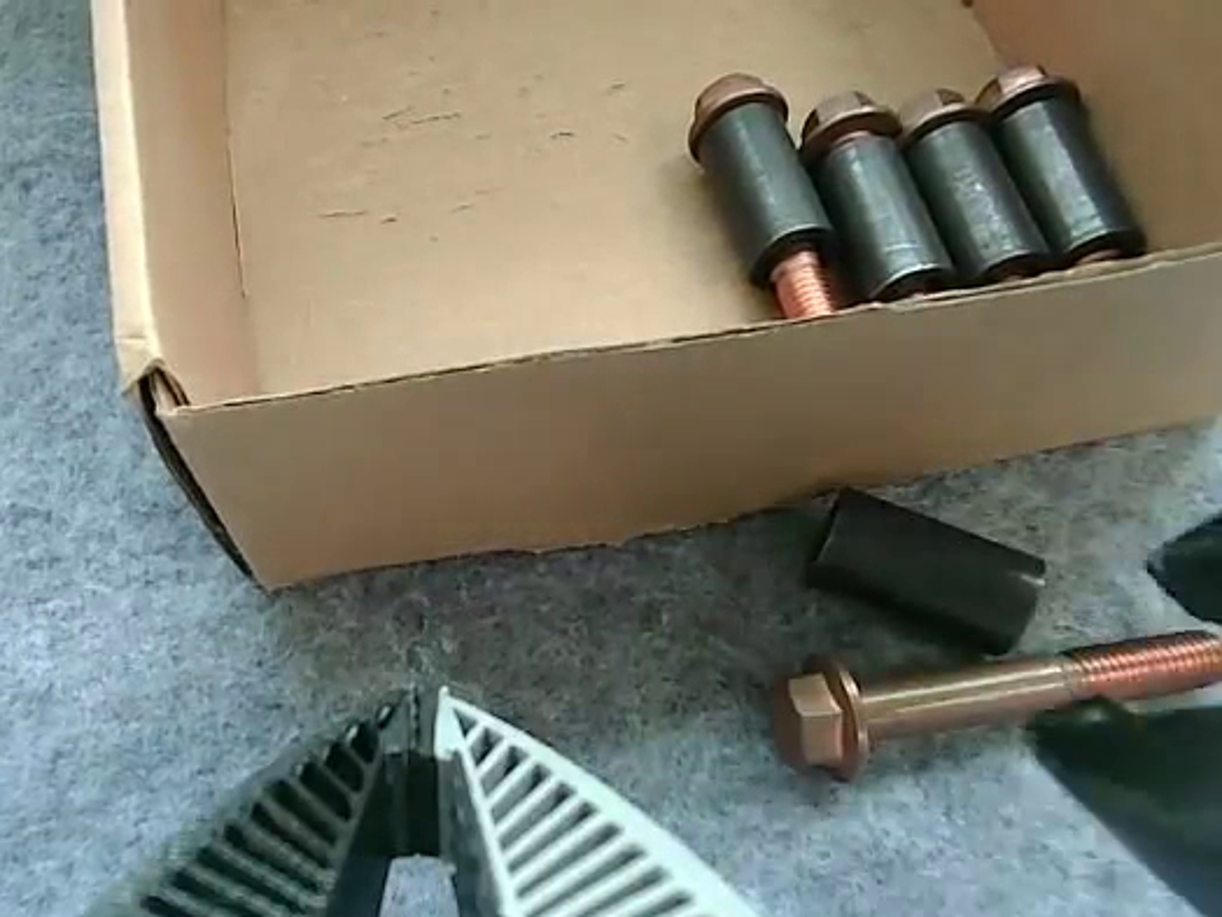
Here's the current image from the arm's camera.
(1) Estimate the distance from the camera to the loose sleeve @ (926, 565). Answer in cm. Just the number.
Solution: 16.6
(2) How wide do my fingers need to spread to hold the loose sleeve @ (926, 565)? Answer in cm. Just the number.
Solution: 1.7
